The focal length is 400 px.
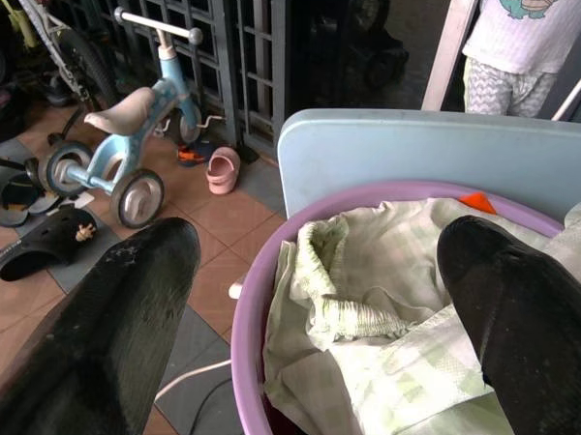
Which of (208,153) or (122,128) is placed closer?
(122,128)

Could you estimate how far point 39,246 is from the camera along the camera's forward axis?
977 mm

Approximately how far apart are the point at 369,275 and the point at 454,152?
148mm

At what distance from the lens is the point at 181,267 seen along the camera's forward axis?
0.300ft

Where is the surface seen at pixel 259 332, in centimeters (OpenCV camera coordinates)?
(-2.3, 8.4, 28.6)

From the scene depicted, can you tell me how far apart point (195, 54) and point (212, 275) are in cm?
69.6

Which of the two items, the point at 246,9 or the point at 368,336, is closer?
the point at 368,336

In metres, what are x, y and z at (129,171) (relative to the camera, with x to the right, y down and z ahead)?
(-0.449, -0.128, 1.094)

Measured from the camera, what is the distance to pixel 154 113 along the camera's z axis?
1143 millimetres

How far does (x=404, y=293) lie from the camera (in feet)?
1.035

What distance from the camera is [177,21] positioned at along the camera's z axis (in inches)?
48.08

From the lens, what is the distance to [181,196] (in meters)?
1.191

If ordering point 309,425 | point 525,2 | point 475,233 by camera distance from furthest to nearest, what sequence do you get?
point 525,2 → point 309,425 → point 475,233

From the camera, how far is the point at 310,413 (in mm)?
266

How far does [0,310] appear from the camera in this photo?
957mm

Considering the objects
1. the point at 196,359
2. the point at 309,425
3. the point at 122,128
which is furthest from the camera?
the point at 122,128

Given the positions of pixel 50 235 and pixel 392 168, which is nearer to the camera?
pixel 392 168

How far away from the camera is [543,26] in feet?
2.317

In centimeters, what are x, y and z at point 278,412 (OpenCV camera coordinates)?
(-0.8, 13.4, 26.7)

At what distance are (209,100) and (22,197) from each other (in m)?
0.639

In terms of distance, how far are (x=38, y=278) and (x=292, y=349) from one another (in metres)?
0.973

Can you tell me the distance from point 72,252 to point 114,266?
43.85 inches
